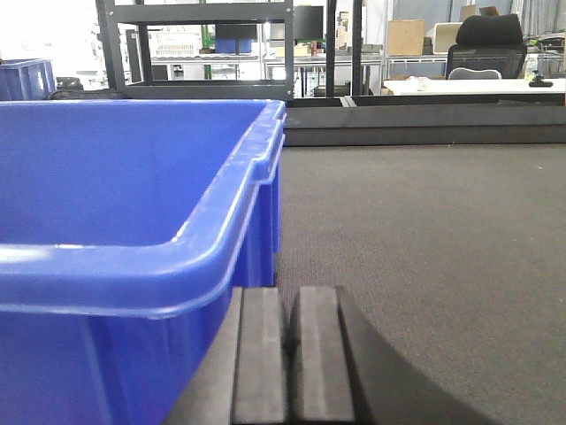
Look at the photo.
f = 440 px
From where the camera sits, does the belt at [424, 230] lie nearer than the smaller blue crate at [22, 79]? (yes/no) Yes.
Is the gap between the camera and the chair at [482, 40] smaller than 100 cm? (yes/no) No.
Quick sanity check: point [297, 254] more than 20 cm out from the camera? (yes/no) Yes.
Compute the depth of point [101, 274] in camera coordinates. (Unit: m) About 0.118 m.
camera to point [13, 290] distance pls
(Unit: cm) About 12.1 cm.
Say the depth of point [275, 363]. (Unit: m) About 0.082 m.
